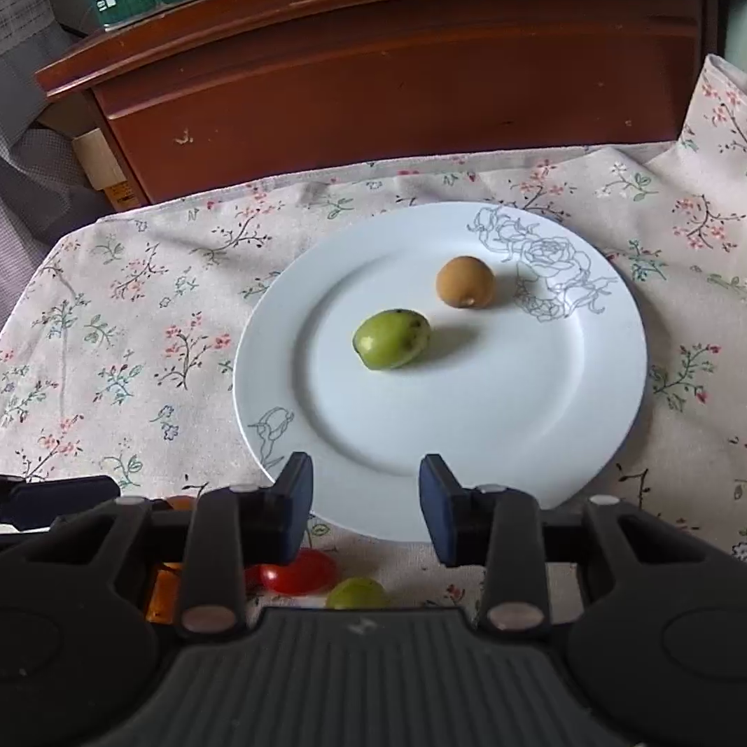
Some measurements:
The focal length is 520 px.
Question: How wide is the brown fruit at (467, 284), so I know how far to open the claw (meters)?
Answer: Looks like 0.030 m.

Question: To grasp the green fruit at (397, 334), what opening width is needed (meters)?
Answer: 0.036 m

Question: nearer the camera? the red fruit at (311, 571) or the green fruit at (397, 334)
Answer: That would be the red fruit.

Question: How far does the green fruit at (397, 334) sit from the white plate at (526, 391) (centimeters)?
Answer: About 6.5 cm.

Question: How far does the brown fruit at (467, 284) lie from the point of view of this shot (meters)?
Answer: Estimated at 0.258 m.

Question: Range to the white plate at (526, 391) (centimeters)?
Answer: Roughly 23.1 cm.

